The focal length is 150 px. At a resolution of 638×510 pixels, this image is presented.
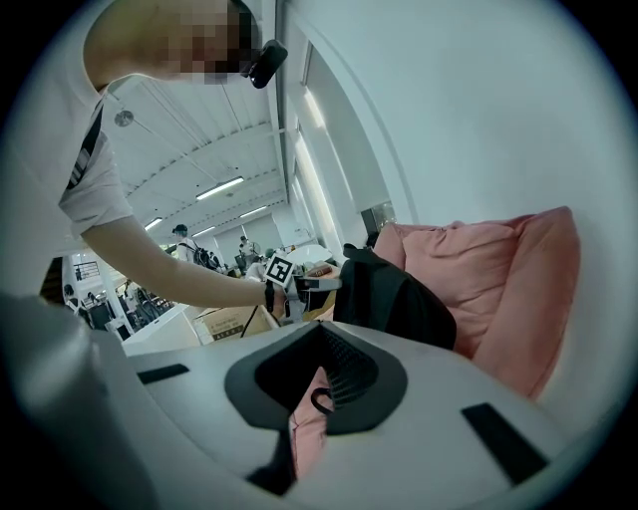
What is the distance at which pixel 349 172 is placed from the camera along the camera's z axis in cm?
125.4

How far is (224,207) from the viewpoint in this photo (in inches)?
148.70

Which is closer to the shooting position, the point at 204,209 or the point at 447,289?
the point at 447,289

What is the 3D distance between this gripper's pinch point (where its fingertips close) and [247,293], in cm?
30.9

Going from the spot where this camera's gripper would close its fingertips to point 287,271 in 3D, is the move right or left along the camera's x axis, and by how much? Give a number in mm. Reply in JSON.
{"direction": "left", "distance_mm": 75}

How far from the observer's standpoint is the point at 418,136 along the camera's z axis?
0.38m

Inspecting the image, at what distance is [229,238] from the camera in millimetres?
4326

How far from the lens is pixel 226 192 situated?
348.3 cm

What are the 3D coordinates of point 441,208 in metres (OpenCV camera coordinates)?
(0.393, -0.133, 0.414)

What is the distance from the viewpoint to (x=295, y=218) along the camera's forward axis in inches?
173.39

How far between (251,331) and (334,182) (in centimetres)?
142.8

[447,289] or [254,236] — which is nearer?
[447,289]

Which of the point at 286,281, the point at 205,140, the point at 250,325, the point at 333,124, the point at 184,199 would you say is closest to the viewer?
the point at 286,281

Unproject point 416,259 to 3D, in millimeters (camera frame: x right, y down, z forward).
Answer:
(322, 37, 467)

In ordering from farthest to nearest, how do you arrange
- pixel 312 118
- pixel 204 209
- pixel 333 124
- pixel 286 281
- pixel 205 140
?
pixel 204 209 > pixel 205 140 > pixel 312 118 > pixel 333 124 > pixel 286 281

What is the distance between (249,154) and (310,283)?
3531mm

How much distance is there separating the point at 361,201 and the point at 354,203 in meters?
0.14

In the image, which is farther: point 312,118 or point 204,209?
point 204,209

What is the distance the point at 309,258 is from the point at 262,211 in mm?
2829

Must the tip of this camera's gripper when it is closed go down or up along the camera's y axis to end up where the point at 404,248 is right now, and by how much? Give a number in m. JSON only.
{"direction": "up", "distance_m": 0.054}

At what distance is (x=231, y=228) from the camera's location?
4.30 metres

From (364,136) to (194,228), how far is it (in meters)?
5.09

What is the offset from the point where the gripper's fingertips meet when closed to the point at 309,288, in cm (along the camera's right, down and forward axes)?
(-2.4, 4.2, 24.7)

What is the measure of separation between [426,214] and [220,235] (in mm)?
5222

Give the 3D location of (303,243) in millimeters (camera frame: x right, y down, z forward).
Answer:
(-450, -129, 3583)

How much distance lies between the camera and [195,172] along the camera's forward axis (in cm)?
236.6

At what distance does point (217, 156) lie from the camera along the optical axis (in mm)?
2306
